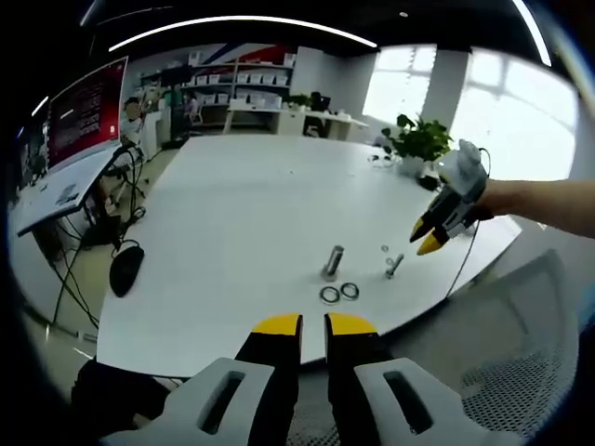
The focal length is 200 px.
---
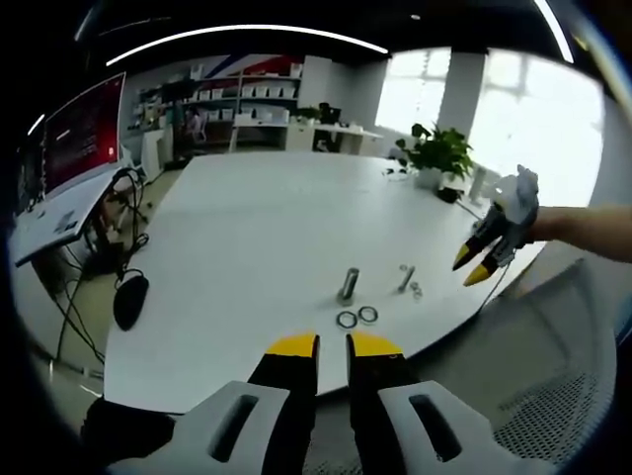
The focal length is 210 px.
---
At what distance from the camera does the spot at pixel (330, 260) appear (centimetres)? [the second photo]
43 centimeters
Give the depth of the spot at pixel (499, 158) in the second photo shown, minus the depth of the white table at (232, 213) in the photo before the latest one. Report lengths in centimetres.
138 centimeters
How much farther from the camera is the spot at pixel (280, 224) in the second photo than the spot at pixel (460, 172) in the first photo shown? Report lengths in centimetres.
30 centimeters
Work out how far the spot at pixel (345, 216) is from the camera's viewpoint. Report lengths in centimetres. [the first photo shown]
52 centimeters
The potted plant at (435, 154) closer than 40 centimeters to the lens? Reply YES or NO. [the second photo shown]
NO
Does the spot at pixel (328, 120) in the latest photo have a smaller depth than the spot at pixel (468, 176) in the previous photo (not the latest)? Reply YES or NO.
NO
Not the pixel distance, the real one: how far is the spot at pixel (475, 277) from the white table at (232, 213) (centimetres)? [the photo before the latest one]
70 centimeters
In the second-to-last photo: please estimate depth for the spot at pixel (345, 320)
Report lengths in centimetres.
10 centimeters
